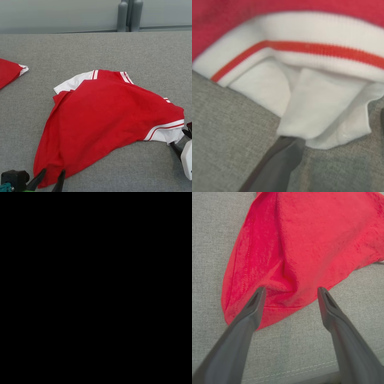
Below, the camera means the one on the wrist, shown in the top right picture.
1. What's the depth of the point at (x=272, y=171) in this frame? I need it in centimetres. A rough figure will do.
7 centimetres.
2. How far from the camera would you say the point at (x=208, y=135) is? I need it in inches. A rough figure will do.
4 inches.
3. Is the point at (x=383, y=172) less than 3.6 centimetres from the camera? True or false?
False.
